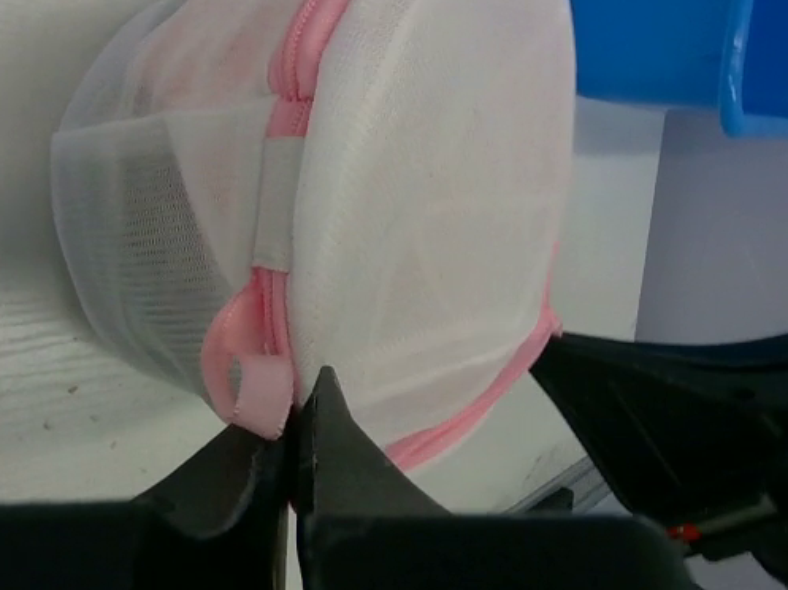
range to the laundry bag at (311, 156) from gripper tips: 5 cm
